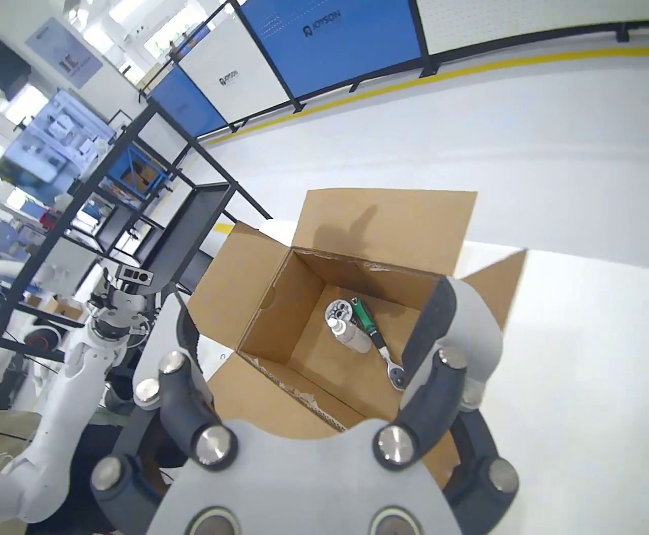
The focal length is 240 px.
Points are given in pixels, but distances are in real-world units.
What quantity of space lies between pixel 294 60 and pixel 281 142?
74.4 cm

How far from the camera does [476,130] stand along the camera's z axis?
4.419 ft

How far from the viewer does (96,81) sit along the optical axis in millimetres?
2673

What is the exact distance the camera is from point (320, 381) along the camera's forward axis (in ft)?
1.635

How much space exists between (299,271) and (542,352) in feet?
1.420

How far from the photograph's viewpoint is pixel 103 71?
2.714 m

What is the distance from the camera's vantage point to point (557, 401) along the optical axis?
0.312 m

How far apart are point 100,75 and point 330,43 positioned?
289.7 cm

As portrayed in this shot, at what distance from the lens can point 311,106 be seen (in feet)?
8.408

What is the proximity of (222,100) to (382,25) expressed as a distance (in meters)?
2.142

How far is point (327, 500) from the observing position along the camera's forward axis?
0.050m

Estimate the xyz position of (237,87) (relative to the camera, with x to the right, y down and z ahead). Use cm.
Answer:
(-93.4, -207.7, 272.1)

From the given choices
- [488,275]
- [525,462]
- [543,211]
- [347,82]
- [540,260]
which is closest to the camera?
[488,275]

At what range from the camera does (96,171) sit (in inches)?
24.31

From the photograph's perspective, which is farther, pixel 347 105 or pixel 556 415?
pixel 347 105

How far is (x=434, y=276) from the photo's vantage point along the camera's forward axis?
12.76 inches

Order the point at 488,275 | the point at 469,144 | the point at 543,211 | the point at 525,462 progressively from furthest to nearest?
the point at 469,144 > the point at 543,211 > the point at 525,462 > the point at 488,275

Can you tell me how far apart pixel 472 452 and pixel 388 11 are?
8.014 feet

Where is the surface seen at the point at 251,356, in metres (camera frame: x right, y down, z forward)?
(-0.119, 0.163, 0.444)

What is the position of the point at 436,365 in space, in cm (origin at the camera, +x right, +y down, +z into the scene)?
(3.5, 2.9, 7.2)

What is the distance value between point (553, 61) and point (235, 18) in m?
2.508

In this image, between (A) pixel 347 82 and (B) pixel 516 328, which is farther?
(A) pixel 347 82

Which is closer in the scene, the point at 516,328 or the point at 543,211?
the point at 516,328
